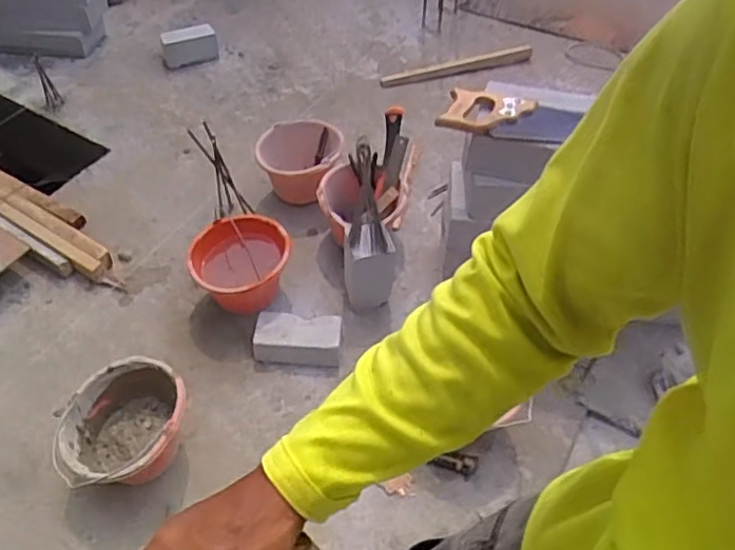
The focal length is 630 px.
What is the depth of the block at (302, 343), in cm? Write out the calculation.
Edges: (253, 337), (341, 342)
Physical span ~ 20.6 cm
Span in the image = sqrt((341 - 253)**2 + (342 - 337)**2) = 88 px
Depth = focal length * physical span / span in the image = 630 * 20.6 / 88 = 147.5 cm
